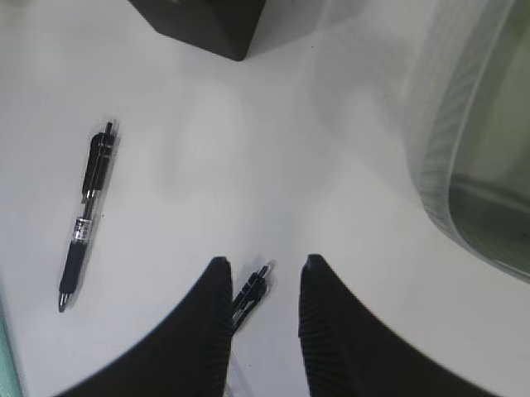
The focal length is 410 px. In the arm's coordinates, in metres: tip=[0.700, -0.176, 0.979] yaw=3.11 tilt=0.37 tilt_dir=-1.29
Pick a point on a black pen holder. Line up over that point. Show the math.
Black pen holder: at (219, 26)
Going straight down, the gripper lands at: (286, 199)
Gap right in the image ≈ -0.036 m
Gap up in the image ≈ 0.106 m
Image right, in the arm's axes = (cos(yaw), sin(yaw)) = (cos(3.11), sin(3.11)) = (-1.000, 0.032)
Image up, in the arm's axes = (-sin(yaw), cos(yaw)) = (-0.032, -1.000)
Move = gap right × image right + gap up × image up = -0.036 × (-1.000, 0.032) + 0.106 × (-0.032, -1.000) = (0.033, -0.107) m
Target = tip + move = (0.700, -0.176) + (0.033, -0.107) = (0.733, -0.283) m
Distance to move = √(0.033² + (-0.107)²) = 0.112 m
Lined up already (within 0.02 m)? 0.112 ≥ 0.02, so no
